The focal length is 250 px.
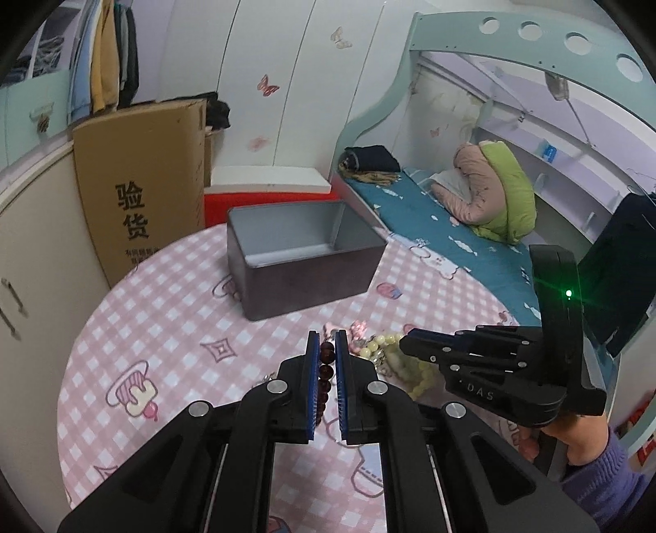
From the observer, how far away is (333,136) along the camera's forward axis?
4.683 ft

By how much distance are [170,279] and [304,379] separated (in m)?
0.228

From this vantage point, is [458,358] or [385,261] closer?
[458,358]

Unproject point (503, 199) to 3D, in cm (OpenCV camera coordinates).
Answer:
(99.4, -43.2, 115.4)

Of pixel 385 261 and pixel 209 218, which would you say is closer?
pixel 385 261

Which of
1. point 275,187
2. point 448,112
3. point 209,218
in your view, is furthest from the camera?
point 448,112

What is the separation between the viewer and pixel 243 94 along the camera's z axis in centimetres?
106.8

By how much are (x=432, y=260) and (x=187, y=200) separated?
749mm

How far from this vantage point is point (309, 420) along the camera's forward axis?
69 millimetres

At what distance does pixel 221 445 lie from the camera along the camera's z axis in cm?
6.2

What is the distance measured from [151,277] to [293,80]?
1.395 m

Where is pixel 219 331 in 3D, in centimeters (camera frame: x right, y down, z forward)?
(-9.9, 5.1, 21.0)

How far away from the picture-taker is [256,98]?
1112 millimetres

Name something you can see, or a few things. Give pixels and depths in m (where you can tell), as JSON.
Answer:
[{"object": "bed", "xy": [450, 241], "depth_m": 1.112}, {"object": "yellow bracelet", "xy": [409, 365]}, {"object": "brown carton", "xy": [139, 196], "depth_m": 0.623}, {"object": "pink checked desk", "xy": [155, 328], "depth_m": 0.192}, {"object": "grey box", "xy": [305, 262], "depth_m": 0.206}, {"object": "red bracelet", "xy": [326, 371]}]

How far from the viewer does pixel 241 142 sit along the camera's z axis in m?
1.269

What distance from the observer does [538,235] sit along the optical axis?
1.311 metres

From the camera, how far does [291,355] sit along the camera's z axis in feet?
0.693

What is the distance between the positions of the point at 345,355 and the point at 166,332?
183 millimetres
